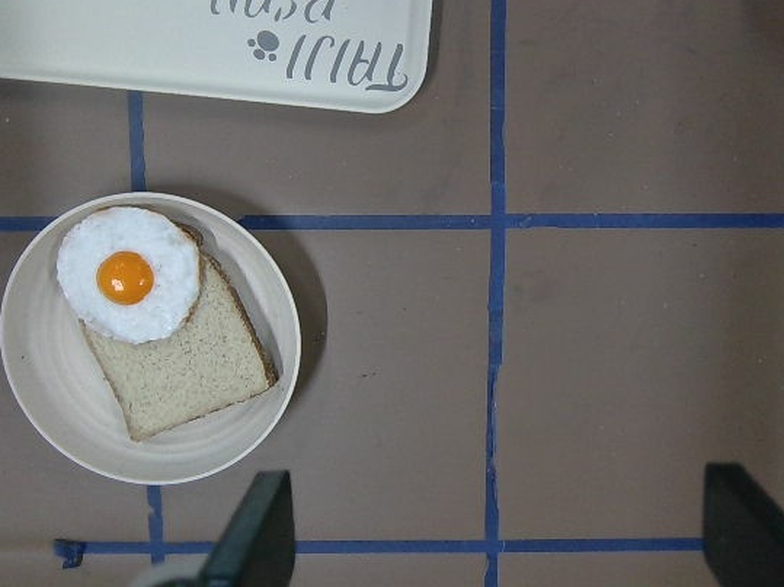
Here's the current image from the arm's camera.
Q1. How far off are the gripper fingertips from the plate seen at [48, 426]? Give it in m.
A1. The plate seen at [48, 426] is located 0.410 metres from the end effector's fingertips.

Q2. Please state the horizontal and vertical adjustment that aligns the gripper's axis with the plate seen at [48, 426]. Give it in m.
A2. The sideways and vertical offset from the gripper's axis to the plate seen at [48, 426] is 0.279 metres left and 0.101 metres down.

